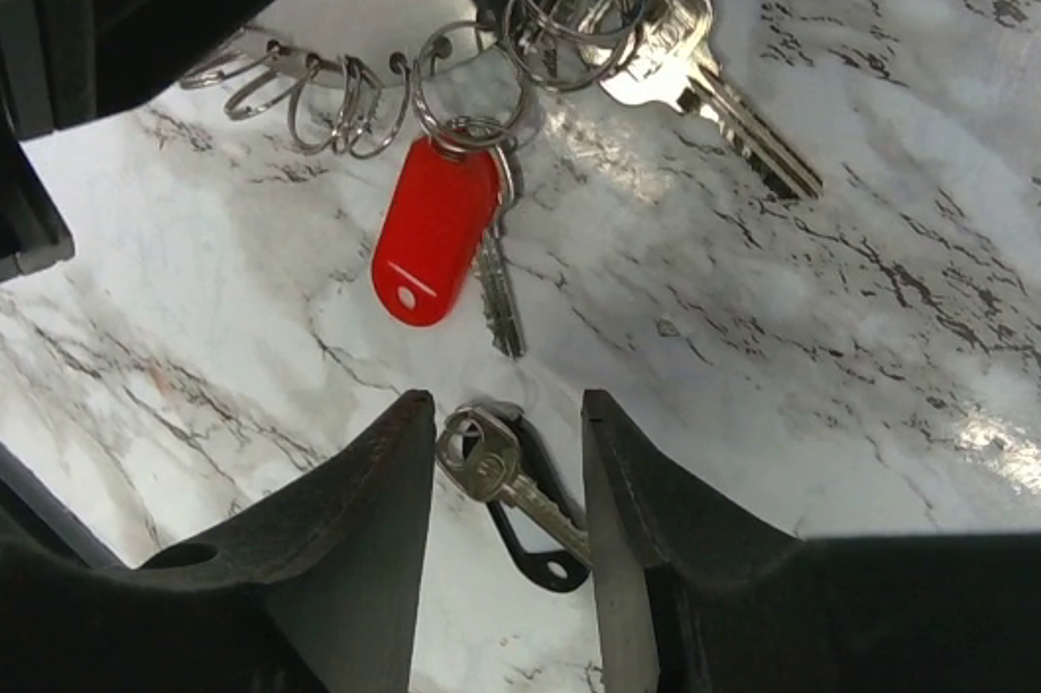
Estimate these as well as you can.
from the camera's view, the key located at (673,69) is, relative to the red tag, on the right.
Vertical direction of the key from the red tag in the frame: up
